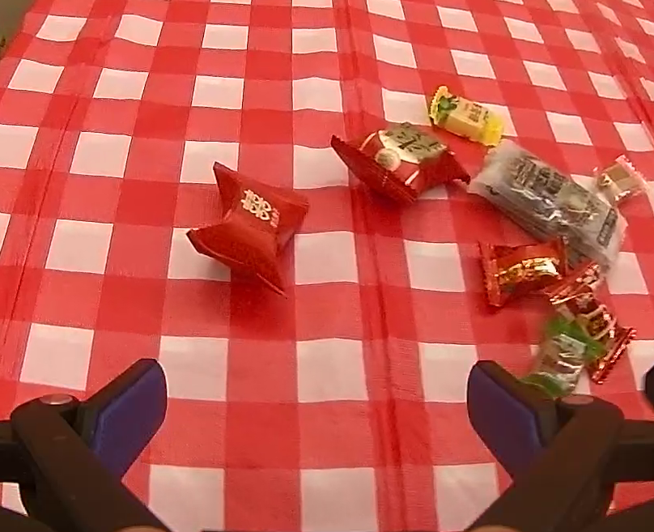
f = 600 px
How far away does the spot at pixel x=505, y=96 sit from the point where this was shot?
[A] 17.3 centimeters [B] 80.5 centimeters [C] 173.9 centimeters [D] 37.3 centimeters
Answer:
D
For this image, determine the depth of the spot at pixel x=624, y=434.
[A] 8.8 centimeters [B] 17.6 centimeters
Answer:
A
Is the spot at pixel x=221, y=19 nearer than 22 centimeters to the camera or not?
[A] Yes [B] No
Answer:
B
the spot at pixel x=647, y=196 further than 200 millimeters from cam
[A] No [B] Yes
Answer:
B
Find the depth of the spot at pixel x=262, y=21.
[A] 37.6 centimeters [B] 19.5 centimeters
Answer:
A
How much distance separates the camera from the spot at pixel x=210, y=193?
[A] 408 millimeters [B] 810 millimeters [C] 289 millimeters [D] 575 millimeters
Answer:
C
